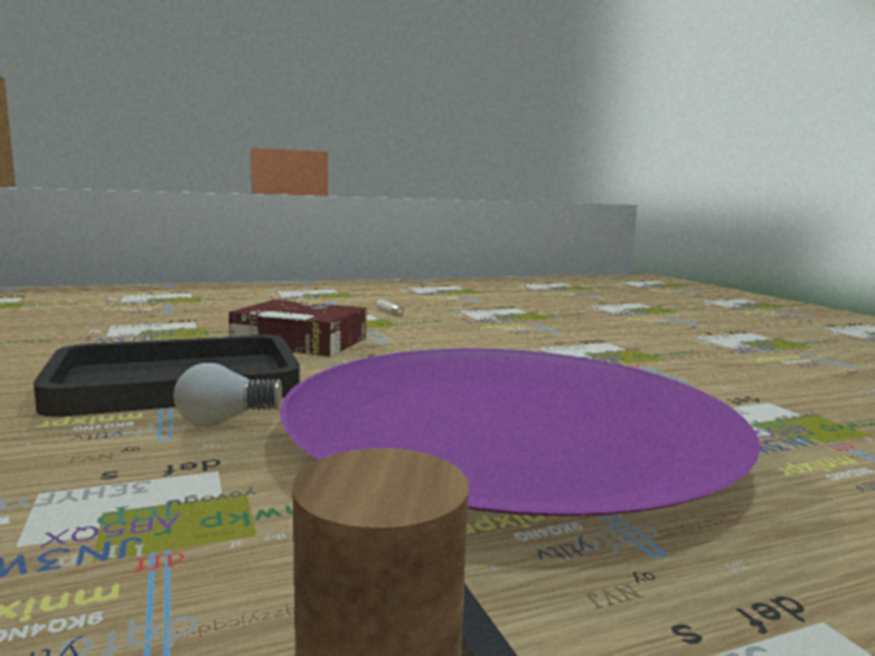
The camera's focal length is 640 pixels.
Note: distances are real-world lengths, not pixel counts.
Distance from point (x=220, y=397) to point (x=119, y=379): 12 cm
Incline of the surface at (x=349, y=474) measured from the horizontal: 0°
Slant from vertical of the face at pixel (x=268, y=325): 0°
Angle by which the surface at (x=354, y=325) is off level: 90°
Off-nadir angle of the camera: 78°
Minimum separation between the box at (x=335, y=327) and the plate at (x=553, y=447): 7 cm
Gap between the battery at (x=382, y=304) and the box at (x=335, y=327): 10 cm
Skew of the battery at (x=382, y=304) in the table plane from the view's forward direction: 32°
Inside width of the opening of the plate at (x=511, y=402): 23 cm
